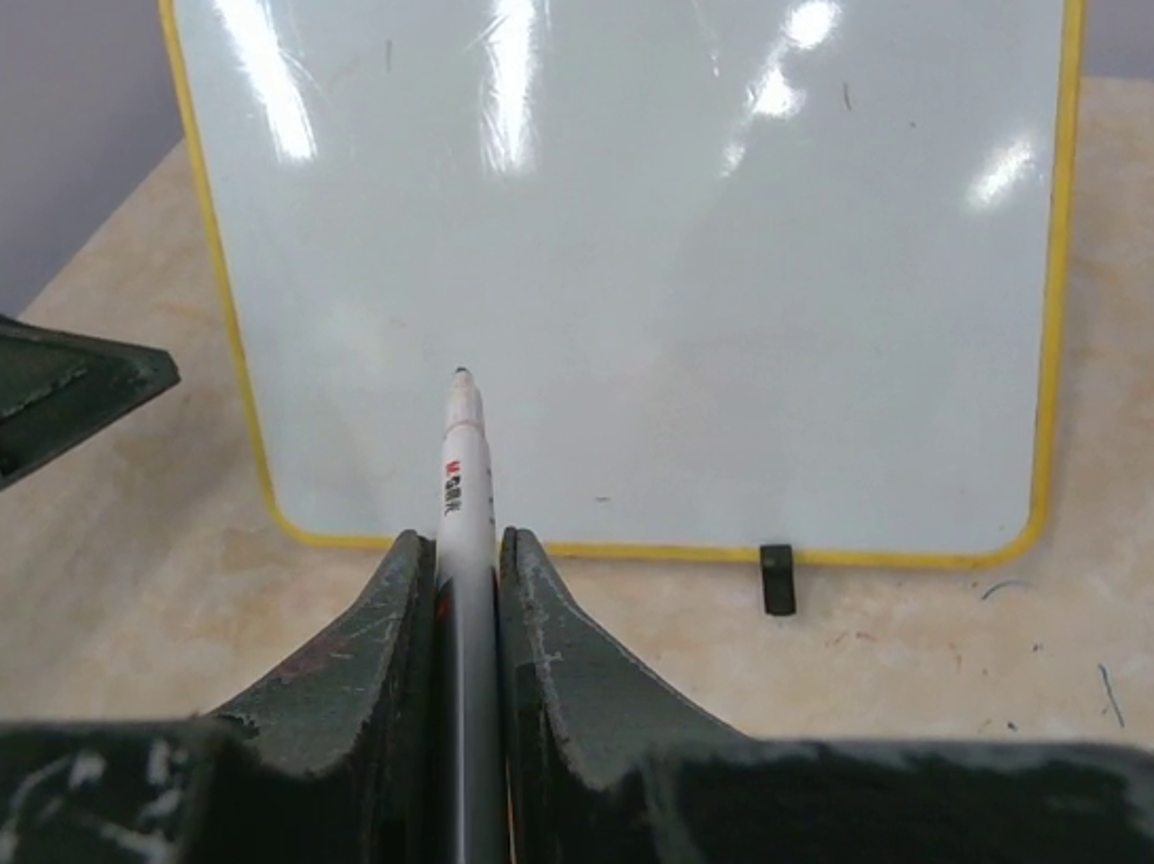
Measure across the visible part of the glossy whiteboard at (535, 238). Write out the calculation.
Physical span ~ 34.6 cm
Endpoints: (210, 238), (1064, 238)
Span in the image = 1064 - 210 = 854 px
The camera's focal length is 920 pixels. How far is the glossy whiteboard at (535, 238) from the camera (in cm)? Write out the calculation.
Distance = focal length * physical span / span in the image = 920 * 34.6 / 854 = 37.3 cm
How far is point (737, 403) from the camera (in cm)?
37.4
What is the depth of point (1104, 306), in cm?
44.7
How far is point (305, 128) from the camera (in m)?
0.39
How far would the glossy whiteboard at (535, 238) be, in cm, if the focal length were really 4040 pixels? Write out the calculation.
Distance = focal length * physical span / span in the image = 4040 * 34.6 / 854 = 163.7 cm
